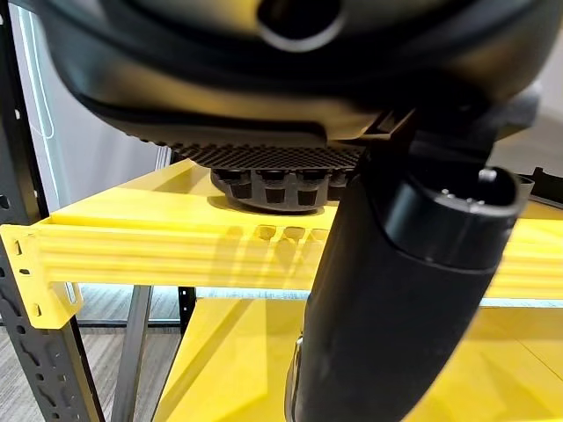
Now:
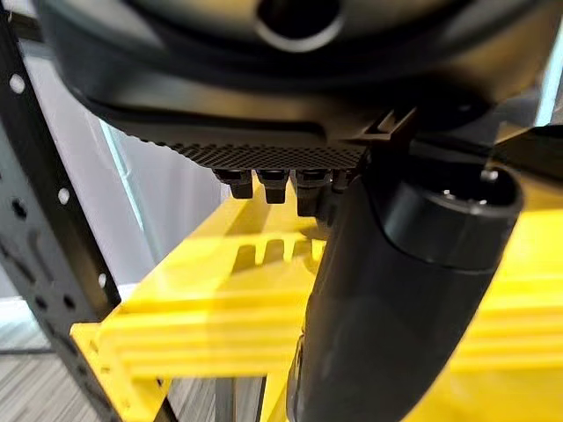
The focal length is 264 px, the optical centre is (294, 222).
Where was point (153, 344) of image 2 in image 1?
[77, 248]
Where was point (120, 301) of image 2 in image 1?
[48, 215]
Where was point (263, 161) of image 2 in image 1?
on the gripper
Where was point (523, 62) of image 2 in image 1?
on the gripper
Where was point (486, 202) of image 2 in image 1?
on the gripper
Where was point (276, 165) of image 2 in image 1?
on the gripper
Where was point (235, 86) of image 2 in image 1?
on the gripper
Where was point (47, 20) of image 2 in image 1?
on the gripper
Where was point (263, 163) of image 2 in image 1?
on the gripper
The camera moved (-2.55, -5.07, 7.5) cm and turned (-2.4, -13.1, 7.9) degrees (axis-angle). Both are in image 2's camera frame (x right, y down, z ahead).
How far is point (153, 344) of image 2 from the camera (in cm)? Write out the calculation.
In image 1: (77, 248)
Lens distortion: small
Without the rotation = (77, 248) rotated by (2.4, 13.1, -7.9) degrees = (168, 256)
Disparity in y = 256 - 344 = -88 px
Pixels from centre = 256 - 222 = 34 px
Depth = (focal length * move down - pixels from centre * move ahead) / disparity = (264 * (-5.07) - 34 * 7.5) / (-88) = (-1338.48 - 255) / (-88) = -1593.48 / (-88) = 18.1 cm
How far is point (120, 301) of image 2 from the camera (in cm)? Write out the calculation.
In image 1: (48, 215)
Lens distortion: small
Without the rotation = (48, 215) rotated by (2.4, 13.1, -7.9) degrees = (143, 231)
Disparity in y = 231 - 301 = -70 px
Pixels from centre = 231 - 222 = 9 px
Depth = (focal length * move down - pixels from centre * move ahead) / disparity = (264 * (-5.07) - 9 * 7.5) / (-70) = (-1338.48 - 67.5) / (-70) = -1405.98 / (-70) = 20.1 cm
